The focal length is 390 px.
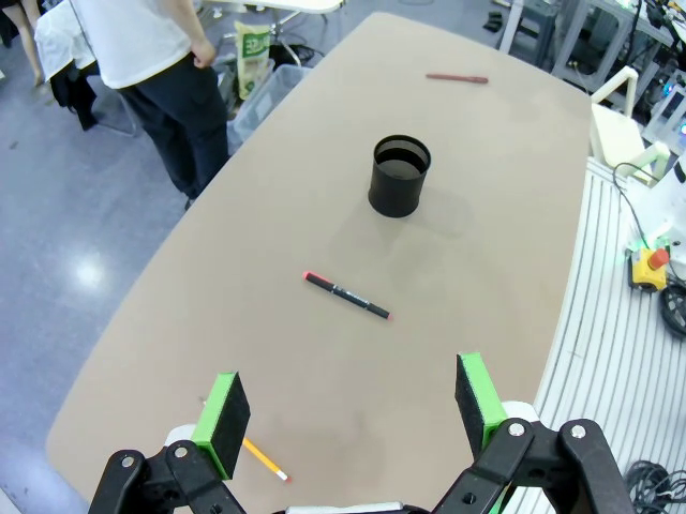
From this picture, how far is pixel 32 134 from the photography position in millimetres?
1966

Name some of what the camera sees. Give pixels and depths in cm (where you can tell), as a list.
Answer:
- black mesh pen holder (399, 177)
- yellow pencil (263, 459): 44.0 cm
- brownish-red pencil (458, 78): 75.6 cm

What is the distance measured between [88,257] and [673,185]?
2.196 metres

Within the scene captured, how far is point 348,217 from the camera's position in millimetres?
600

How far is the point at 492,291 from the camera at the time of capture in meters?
0.552

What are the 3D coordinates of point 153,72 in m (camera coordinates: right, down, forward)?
(-0.555, -0.554, 0.920)

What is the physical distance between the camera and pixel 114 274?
155.7 cm

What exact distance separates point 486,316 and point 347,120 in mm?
427

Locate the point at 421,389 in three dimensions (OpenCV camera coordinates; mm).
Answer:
(97, 163, 491)

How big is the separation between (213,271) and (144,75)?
0.763 meters

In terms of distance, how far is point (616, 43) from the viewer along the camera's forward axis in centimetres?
168.4

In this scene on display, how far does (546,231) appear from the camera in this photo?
599 millimetres

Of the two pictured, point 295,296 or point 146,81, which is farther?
point 146,81

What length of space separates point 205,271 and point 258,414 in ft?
0.741

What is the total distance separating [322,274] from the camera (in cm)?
55.8

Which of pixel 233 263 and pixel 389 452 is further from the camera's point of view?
pixel 233 263

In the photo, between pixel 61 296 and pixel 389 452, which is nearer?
pixel 389 452

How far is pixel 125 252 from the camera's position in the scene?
1607 millimetres
